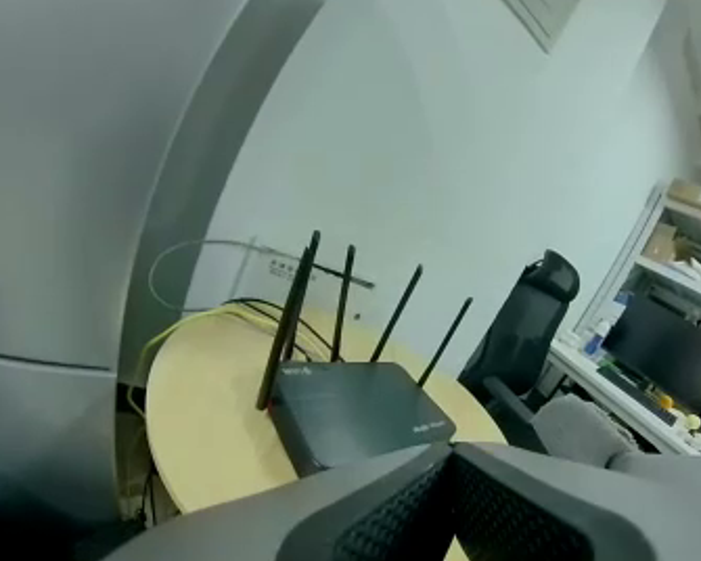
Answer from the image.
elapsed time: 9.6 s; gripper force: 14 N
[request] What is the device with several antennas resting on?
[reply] A round, pale yellow table
[request] How far into the scene is the router @ [354, 409], counting from the camera in cm?
[reply] 40.9
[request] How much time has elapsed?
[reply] 9.6 s
[request] Which object, the table @ [208, 421] or point [492, 541], has more distance to the camera?
[reply] table @ [208, 421]
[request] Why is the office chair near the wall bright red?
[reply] The office chair isn't red; it is black.
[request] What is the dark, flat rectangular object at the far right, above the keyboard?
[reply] It is a computer monitor.
